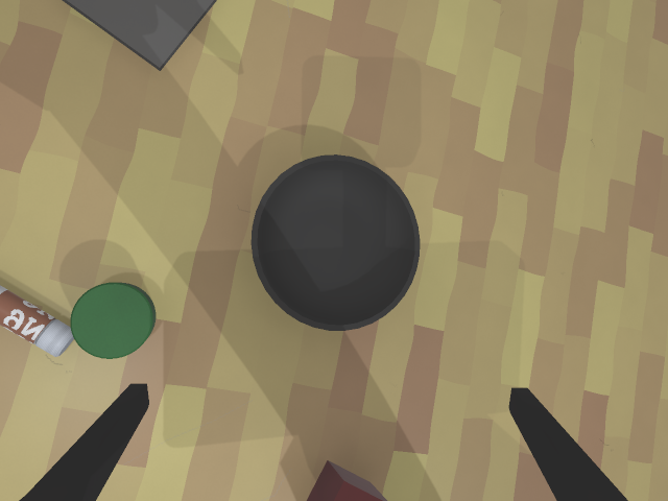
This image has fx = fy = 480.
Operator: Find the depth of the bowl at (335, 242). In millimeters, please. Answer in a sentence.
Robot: The camera sees the bowl at (335, 242) at a depth of 265 millimetres.
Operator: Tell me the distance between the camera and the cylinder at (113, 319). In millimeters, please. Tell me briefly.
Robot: The depth of the cylinder at (113, 319) is 213 millimetres.
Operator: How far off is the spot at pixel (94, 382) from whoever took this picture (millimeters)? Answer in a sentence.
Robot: The spot at pixel (94, 382) lies at roughly 230 millimetres from the camera.
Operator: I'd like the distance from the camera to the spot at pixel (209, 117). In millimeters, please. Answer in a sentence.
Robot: Looking through the camera, the spot at pixel (209, 117) is about 254 millimetres away.
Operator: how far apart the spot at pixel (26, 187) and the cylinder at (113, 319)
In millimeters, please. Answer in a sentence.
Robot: The spot at pixel (26, 187) and the cylinder at (113, 319) sit about 78 millimetres from each other.
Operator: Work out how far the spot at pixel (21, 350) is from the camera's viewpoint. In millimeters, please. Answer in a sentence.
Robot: The spot at pixel (21, 350) lies at roughly 222 millimetres from the camera.
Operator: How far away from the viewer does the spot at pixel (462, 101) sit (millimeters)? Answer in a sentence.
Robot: The distance between the camera and the spot at pixel (462, 101) comes out to 300 millimetres.
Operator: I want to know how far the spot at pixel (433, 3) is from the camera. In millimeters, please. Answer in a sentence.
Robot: From the viewpoint of this photo, the spot at pixel (433, 3) is 299 millimetres away.
